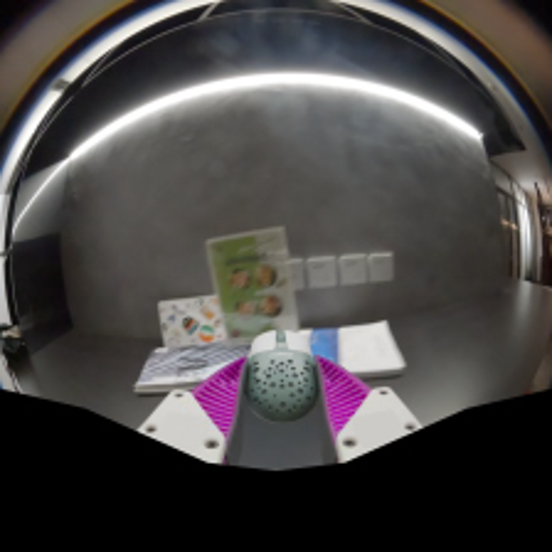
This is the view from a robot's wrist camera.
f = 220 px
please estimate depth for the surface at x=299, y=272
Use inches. ~25.2 in
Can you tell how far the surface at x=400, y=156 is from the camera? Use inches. ~23.2 in
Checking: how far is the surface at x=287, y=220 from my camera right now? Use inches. ~24.6 in
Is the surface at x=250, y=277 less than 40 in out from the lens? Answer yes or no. Yes
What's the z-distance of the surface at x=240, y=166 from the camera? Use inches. ~23.7 in
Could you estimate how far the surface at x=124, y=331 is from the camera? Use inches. ~26.7 in
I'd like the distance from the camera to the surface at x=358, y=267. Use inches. ~25.2 in
